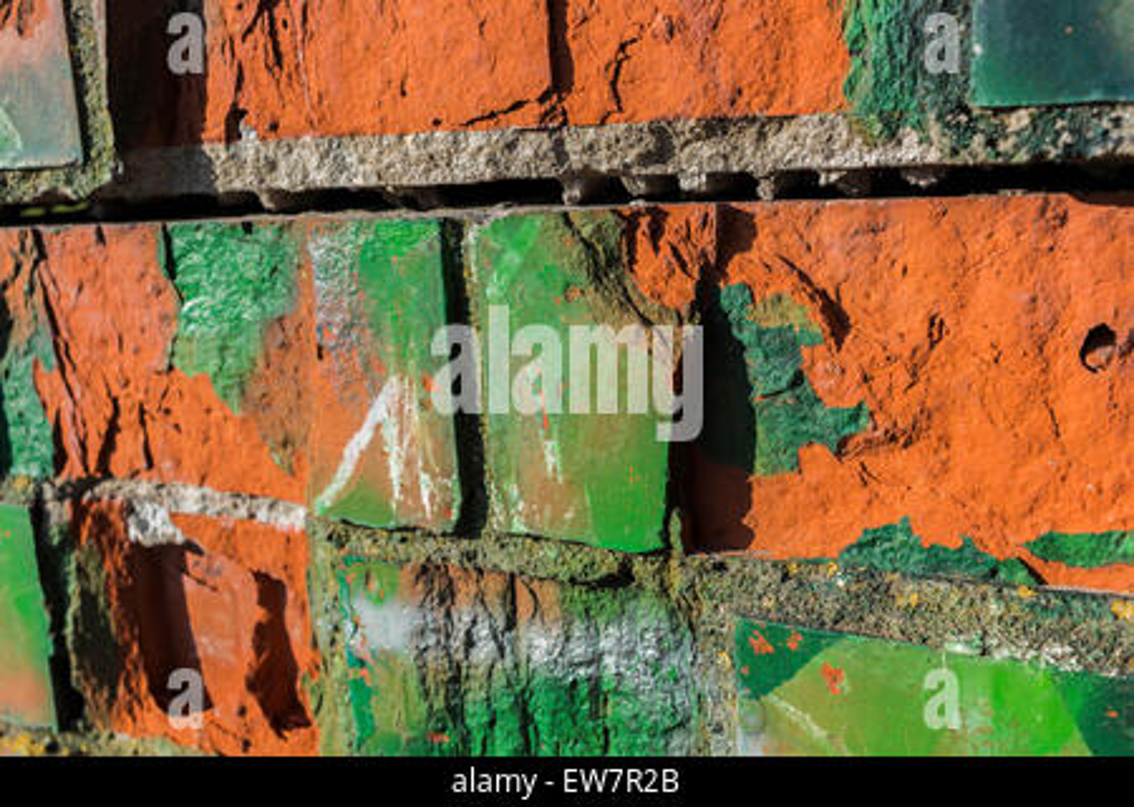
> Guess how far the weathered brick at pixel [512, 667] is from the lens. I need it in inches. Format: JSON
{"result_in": 21}
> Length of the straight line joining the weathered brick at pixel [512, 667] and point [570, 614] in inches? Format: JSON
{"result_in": 1}
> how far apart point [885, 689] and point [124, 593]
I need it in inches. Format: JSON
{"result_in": 11}
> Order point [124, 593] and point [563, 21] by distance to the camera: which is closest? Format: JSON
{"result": "point [563, 21]"}
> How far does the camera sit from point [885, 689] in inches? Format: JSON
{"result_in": 20}
